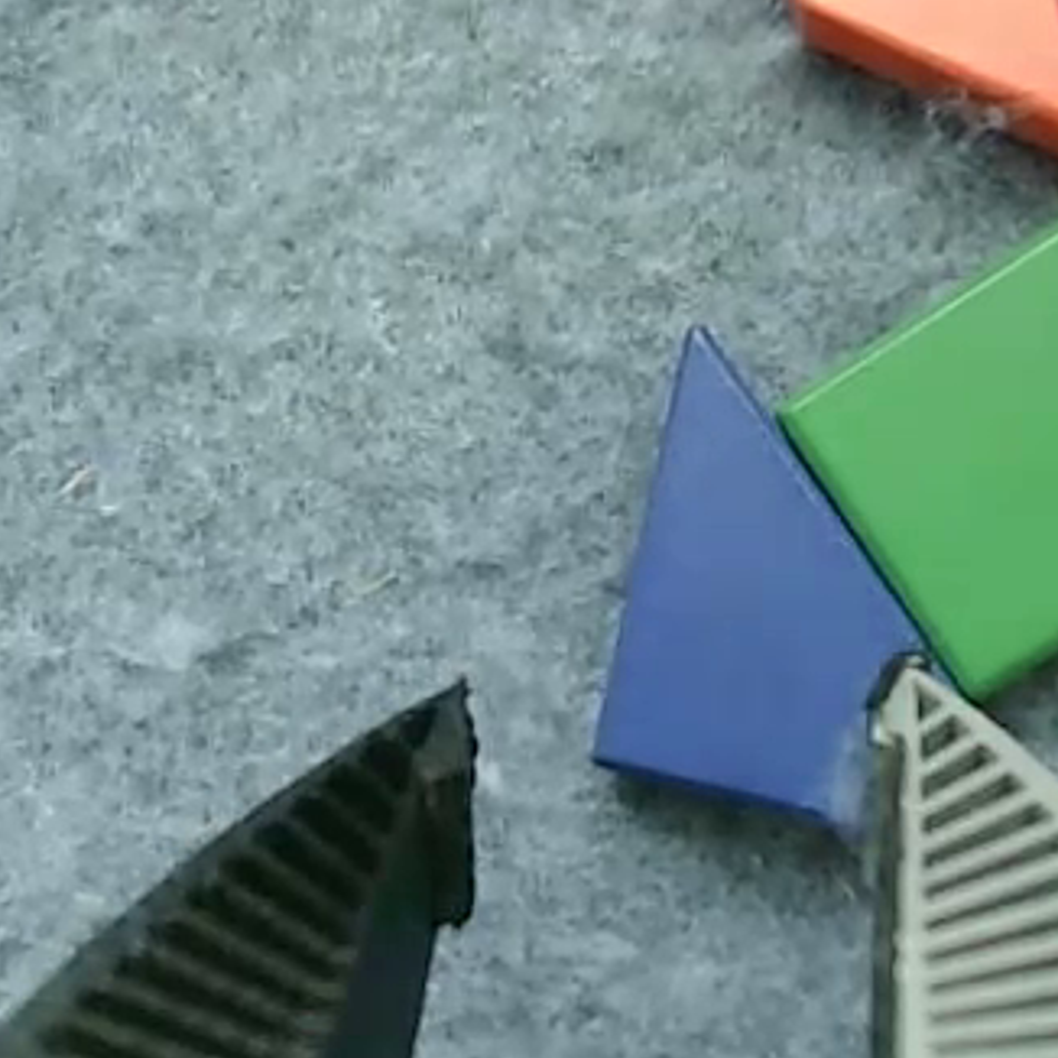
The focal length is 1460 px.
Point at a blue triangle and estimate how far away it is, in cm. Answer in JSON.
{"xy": [735, 621], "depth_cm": 14.4}
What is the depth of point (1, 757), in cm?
17.2
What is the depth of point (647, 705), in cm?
14.5
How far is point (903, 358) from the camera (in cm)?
14.5
